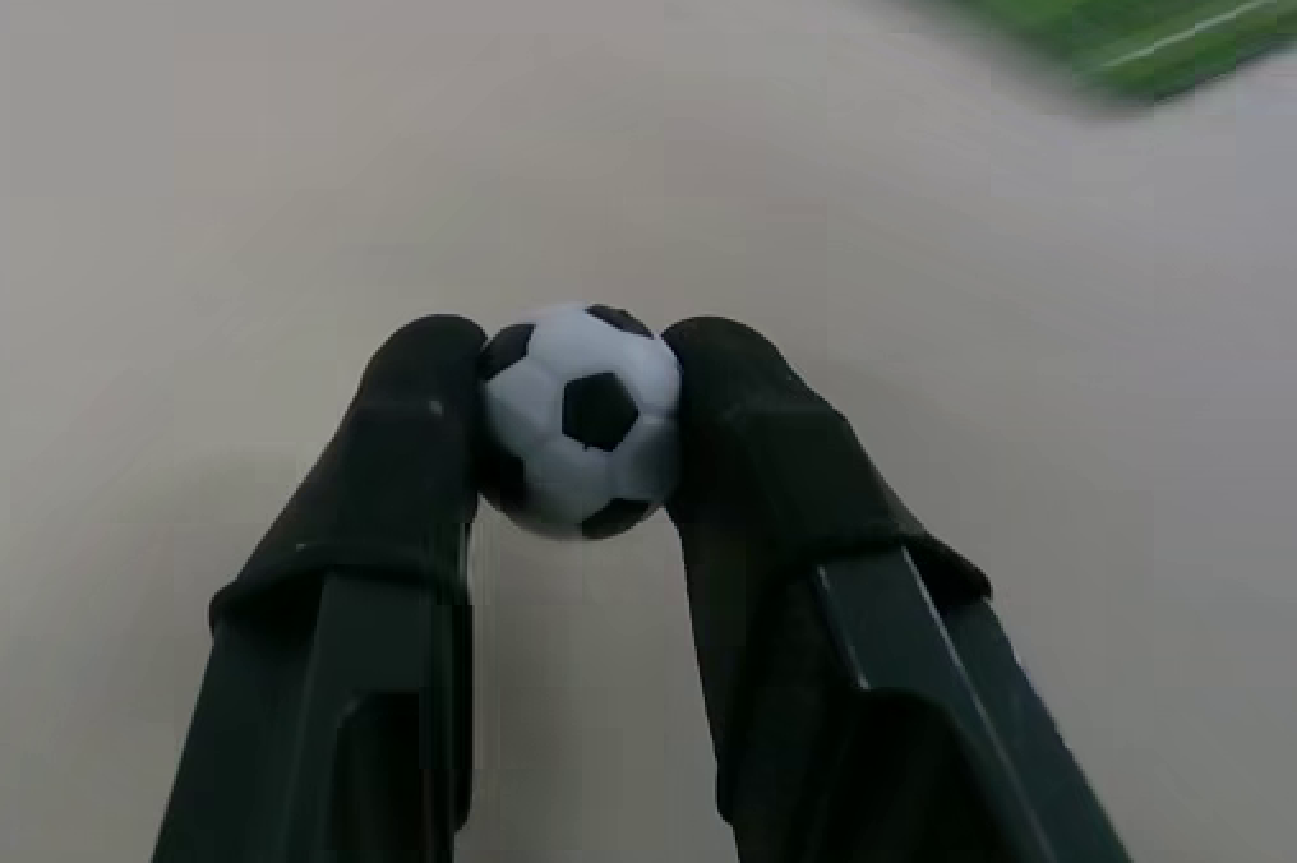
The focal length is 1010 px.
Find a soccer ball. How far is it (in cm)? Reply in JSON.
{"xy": [575, 414], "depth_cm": 8.4}
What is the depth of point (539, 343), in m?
0.087
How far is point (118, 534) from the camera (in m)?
0.094
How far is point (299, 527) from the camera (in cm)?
6.6
